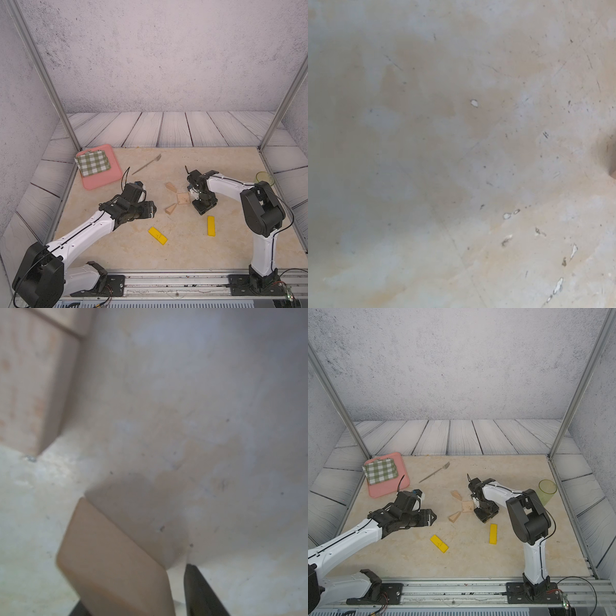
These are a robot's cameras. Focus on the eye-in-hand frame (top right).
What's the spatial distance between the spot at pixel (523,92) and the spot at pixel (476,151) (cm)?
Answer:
That's roughly 4.4cm.
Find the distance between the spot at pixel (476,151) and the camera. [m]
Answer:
Roughly 0.191m.
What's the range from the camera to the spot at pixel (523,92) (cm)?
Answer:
Its depth is about 19.5cm.
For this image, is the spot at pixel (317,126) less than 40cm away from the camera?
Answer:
Yes
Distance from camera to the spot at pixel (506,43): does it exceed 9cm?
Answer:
Yes
